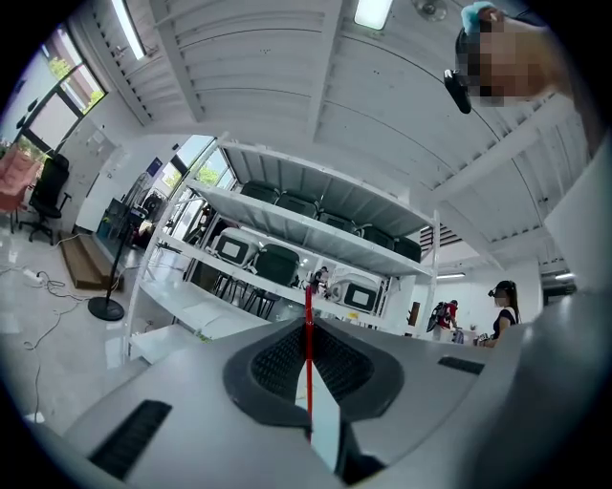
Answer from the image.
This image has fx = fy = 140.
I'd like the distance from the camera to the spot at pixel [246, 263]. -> About 92.6 cm.
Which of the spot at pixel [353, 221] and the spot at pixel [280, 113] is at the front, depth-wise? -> The spot at pixel [353, 221].
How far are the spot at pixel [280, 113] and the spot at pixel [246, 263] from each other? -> About 199.6 cm.
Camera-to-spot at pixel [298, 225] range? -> About 101.0 cm.
